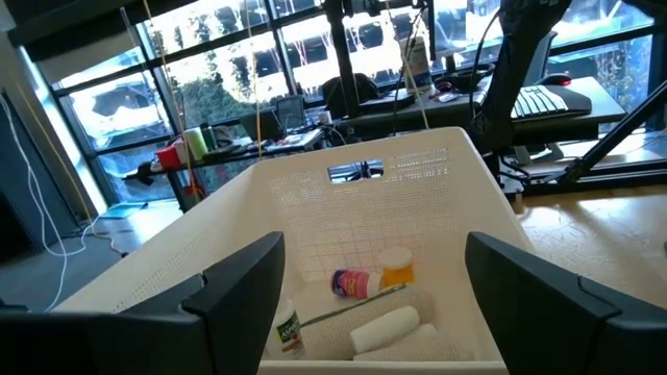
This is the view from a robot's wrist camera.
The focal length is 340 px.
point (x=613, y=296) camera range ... 0.063 m
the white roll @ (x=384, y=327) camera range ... 0.374 m
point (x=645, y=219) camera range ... 0.525 m
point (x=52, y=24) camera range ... 3.430 m
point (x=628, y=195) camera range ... 0.601 m
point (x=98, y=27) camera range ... 3.438 m
